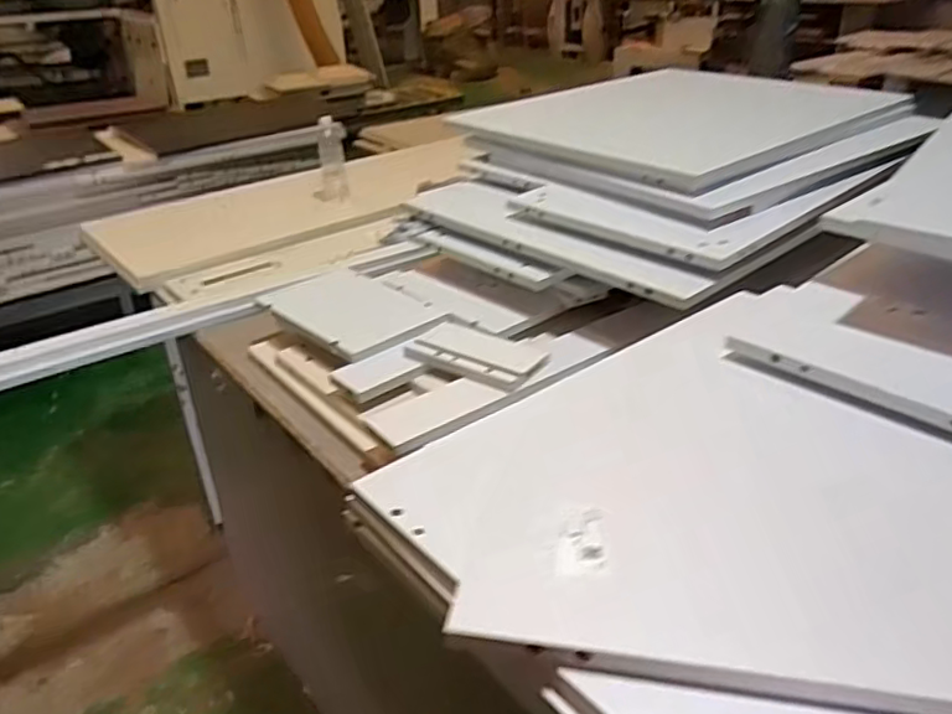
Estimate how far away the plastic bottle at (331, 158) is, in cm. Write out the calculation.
Edge pixels: (330, 115), (334, 200)
Real size ≈ 22.0 cm
Size in the image = √((334 - 330)² + (200 - 115)²) = 85 px
Focal length ≈ 730 px
Distance from the camera = focal length · real size / size in the image = 730 · 22.0 / 85 = 188.9 cm
